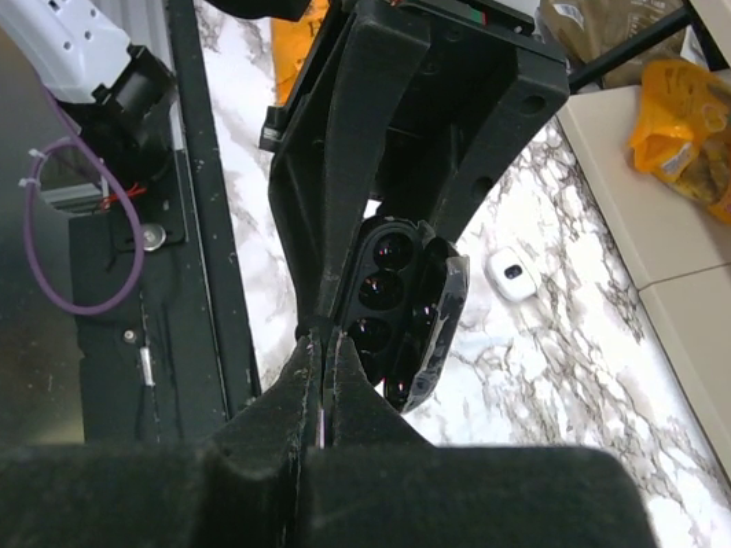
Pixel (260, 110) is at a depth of 60 centimetres.
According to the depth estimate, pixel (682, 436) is 52 centimetres from the camera.
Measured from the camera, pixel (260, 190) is 57 centimetres away.
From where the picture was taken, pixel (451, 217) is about 19 centimetres away.
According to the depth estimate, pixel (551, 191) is 60 centimetres from the camera.
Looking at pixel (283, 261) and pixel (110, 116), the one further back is pixel (283, 261).
